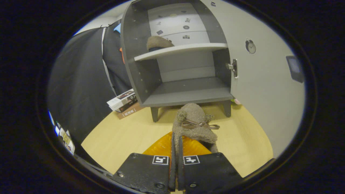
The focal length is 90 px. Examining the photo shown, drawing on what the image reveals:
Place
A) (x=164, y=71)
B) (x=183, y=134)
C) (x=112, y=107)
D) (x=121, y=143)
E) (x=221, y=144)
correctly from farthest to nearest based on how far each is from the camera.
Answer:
(x=164, y=71) → (x=112, y=107) → (x=121, y=143) → (x=221, y=144) → (x=183, y=134)

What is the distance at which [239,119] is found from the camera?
282 millimetres

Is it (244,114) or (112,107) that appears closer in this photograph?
(244,114)

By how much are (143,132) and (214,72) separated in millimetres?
576

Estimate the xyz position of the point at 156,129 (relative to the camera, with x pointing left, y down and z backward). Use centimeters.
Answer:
(8.2, 15.7, -35.1)

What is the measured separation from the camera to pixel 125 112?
48.3 cm

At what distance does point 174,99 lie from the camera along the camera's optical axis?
0.345m

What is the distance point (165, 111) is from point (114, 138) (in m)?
0.330

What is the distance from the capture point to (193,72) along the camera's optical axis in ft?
1.784

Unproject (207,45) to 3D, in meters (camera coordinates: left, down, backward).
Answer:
(-0.112, -0.209, -0.235)

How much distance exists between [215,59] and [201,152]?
1.747 ft

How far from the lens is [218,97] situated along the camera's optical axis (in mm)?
292

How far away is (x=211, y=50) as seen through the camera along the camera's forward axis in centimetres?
38.0

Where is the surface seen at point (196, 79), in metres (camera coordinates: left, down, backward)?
(-0.135, -0.138, -0.537)

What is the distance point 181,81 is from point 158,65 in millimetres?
203

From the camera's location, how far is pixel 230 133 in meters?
0.238

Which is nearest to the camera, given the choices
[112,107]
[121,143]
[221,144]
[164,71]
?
[221,144]

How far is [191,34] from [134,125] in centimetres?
70.1

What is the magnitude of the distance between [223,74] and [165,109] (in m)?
0.380

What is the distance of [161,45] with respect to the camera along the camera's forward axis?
11.63 inches

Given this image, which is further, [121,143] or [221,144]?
[121,143]

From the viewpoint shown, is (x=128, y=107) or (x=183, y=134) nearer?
(x=183, y=134)

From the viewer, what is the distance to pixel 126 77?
2.629 ft
